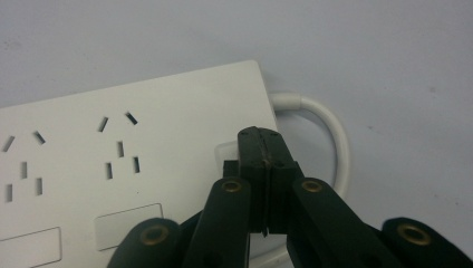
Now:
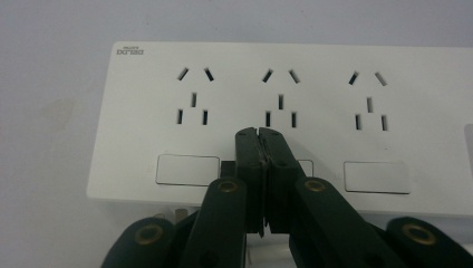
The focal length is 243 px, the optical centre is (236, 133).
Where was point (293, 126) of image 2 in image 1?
[40, 193]
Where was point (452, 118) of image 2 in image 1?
[202, 143]
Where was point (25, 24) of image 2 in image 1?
out of view
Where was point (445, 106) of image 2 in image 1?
[195, 132]
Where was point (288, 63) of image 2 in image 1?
[32, 124]
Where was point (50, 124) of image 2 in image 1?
out of view
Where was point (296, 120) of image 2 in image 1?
[41, 185]
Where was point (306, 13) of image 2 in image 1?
[88, 56]
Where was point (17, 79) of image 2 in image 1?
out of view
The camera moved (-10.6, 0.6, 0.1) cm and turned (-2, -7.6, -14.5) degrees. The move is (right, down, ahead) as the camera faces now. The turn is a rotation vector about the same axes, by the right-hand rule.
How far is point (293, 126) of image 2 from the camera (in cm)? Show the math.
In image 1: (40, 193)
Lens distortion: small
Without the rotation = (40, 193) rotated by (2, 7.6, 14.5) degrees = (82, 137)
Disparity in x = 82 - 293 = -211 px
Pixels from centre = 82 - 236 = -154 px
Depth = (focal length * move right - pixels from centre * move ahead) / disparity = (243 * (-10.6) - (-154) * 0.1) / (-211) = (-2575.8 - (-15.4)) / (-211) = -2560.4 / (-211) = 12.1 cm
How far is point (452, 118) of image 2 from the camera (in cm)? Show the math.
In image 1: (202, 143)
Lens distortion: small
Without the rotation = (202, 143) rotated by (2, 7.6, 14.5) degrees = (234, 130)
Disparity in x = 234 - 452 = -218 px
Pixels from centre = 234 - 236 = -2 px
Depth = (focal length * move right - pixels from centre * move ahead) / disparity = (243 * (-10.6) - (-2) * 0.1) / (-218) = (-2575.8 - (-0.2)) / (-218) = -2575.6 / (-218) = 11.8 cm
